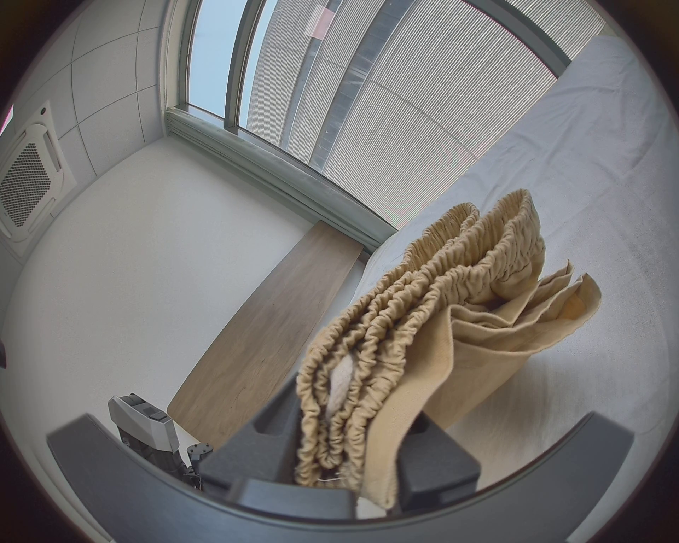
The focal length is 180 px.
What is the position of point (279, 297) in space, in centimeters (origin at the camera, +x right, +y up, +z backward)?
(-32.4, -14.3, -97.9)

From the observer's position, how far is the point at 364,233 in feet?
4.124

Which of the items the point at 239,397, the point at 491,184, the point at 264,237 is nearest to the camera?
the point at 491,184

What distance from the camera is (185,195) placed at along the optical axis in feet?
3.495

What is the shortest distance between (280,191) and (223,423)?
1441 millimetres

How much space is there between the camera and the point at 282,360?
827 mm

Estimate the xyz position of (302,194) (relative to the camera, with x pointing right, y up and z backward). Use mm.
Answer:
(-252, 534, -1199)

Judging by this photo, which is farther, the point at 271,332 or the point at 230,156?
the point at 230,156

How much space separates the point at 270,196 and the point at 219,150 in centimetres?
59.1

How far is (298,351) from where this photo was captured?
872mm

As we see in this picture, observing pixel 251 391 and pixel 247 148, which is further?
pixel 247 148

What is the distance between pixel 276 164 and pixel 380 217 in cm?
81.3

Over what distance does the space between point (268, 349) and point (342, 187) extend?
44.45 inches

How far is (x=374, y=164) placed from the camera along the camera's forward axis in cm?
101.9

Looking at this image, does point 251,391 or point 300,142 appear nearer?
point 251,391

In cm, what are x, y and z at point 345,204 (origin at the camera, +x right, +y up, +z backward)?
(4.4, 43.9, -115.6)

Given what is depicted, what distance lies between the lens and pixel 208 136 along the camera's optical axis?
1.089 m

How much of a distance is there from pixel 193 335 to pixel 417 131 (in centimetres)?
156.1

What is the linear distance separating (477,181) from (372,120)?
2.235ft

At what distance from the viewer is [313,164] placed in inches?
47.59

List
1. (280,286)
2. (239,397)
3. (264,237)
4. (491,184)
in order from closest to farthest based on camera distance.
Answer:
(491,184) → (239,397) → (280,286) → (264,237)

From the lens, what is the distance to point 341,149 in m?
1.043

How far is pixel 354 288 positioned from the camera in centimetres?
121.2
